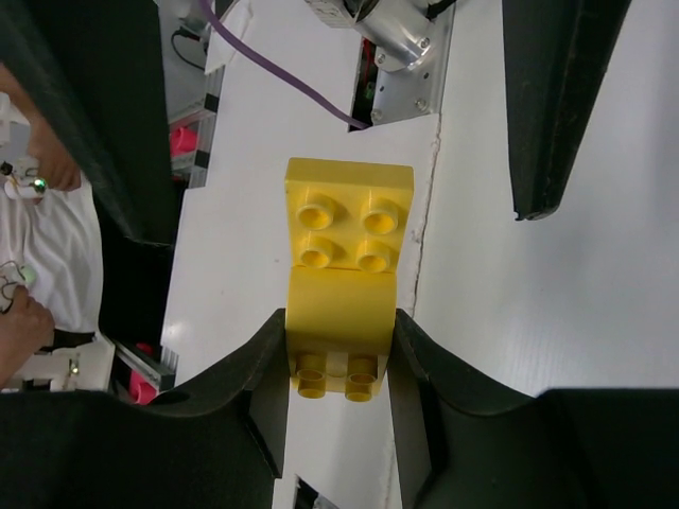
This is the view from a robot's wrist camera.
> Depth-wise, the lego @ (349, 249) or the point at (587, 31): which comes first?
The point at (587, 31).
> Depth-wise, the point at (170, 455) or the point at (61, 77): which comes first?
The point at (170, 455).
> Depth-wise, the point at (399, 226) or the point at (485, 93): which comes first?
The point at (399, 226).
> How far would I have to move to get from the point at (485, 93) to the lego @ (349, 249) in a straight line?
Around 317 millimetres.
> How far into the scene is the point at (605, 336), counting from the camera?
Around 278 millimetres.
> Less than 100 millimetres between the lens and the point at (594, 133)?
No.
